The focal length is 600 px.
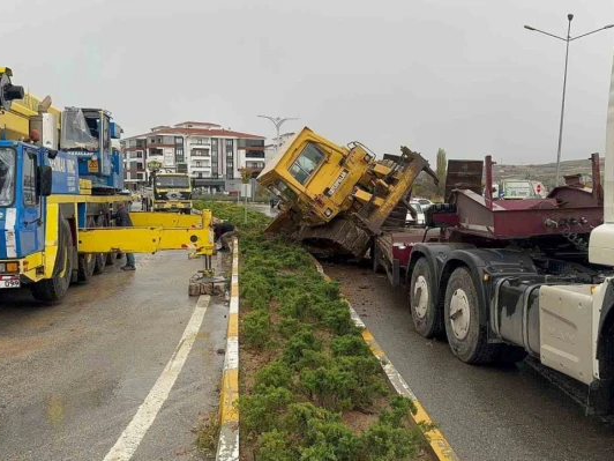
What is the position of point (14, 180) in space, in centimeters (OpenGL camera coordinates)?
(-376, 64, -779)

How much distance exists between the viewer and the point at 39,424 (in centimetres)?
475

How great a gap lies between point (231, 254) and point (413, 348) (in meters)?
9.13

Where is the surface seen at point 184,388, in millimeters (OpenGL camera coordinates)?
(-1121, -1445, -5499)

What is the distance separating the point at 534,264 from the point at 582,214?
743mm

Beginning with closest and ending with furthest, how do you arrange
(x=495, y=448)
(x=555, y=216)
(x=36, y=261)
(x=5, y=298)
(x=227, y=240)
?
(x=495, y=448), (x=555, y=216), (x=36, y=261), (x=5, y=298), (x=227, y=240)

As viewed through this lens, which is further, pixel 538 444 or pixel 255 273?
pixel 255 273

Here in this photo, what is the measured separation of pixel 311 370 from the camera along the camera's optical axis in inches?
203

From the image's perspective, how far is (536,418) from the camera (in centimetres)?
479

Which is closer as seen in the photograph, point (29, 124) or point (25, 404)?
point (25, 404)

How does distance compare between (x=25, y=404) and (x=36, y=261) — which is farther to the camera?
(x=36, y=261)

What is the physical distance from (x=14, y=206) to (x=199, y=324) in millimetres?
2762

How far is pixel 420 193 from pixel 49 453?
140 ft

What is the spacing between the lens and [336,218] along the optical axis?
42.9ft

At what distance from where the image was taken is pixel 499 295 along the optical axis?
539cm

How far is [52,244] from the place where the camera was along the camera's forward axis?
28.5 feet

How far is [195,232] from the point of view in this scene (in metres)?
9.91

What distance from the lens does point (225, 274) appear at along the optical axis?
39.4ft

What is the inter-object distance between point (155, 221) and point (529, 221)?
10.4m

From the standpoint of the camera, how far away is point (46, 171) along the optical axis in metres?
8.19

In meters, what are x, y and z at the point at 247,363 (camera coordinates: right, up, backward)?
(-0.57, -1.27, -5.75)

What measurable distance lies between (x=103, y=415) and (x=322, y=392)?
5.93 feet

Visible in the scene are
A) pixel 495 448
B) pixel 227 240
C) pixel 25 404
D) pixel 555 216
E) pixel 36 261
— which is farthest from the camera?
pixel 227 240
